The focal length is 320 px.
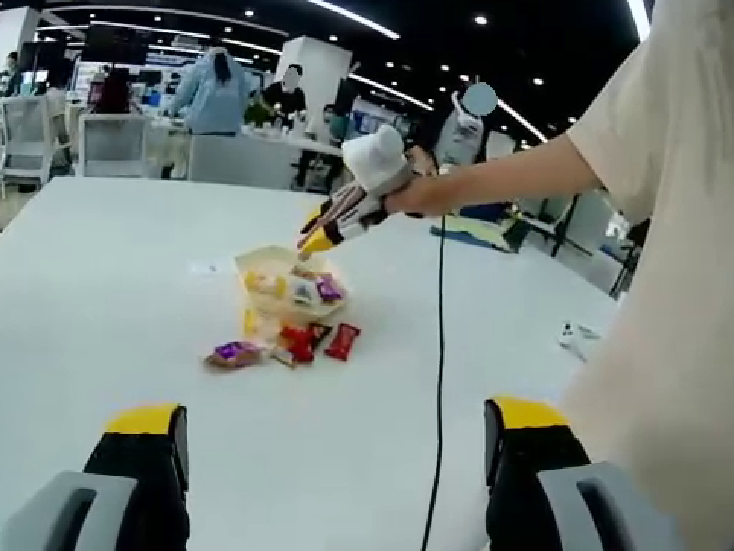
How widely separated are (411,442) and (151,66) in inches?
275.00

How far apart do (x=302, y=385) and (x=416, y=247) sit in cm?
72.1

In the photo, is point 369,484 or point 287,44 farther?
point 287,44

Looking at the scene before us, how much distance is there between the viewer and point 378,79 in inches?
205.44

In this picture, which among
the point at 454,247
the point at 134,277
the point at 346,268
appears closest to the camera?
the point at 134,277

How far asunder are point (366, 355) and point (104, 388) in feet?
1.172

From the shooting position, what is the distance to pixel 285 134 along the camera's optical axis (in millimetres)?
3337

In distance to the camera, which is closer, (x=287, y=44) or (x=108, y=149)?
(x=108, y=149)

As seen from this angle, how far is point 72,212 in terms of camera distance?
0.503 metres

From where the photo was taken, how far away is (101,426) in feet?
0.686

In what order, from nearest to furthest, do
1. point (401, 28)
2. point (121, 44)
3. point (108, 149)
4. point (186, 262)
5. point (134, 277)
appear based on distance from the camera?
point (134, 277) → point (186, 262) → point (108, 149) → point (121, 44) → point (401, 28)

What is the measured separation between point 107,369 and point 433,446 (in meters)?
0.394

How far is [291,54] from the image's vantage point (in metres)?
4.518

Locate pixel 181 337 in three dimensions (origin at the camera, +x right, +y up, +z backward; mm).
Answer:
(-238, -84, -366)

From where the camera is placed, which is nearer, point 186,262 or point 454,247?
point 186,262

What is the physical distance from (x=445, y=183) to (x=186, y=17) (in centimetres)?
656.9

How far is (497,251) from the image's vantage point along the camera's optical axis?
52.98 inches

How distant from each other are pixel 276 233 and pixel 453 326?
0.467 metres

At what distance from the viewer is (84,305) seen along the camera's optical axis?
12.80 inches

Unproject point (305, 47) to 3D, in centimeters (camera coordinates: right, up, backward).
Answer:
(-93.7, 381.2, -437.4)

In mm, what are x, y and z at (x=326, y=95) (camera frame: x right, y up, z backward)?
(-622, 3044, -4830)

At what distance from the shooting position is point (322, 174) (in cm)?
410.0

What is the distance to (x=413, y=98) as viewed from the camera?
5356 millimetres
